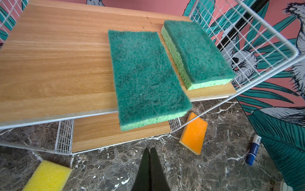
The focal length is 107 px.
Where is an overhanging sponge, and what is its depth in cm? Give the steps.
Location: (146, 77)
Edge pixels: (113, 80), (175, 72)
Size in the image = sqrt((175 - 113)**2 + (80 - 72)**2) = 63 px
Actual size ~ 6.7 cm
Depth = focal length * actual size / size in the image = 107 * 6.7 / 63 = 11.4 cm
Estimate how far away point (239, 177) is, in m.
0.357
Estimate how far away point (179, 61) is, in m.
0.153
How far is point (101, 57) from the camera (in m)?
0.140
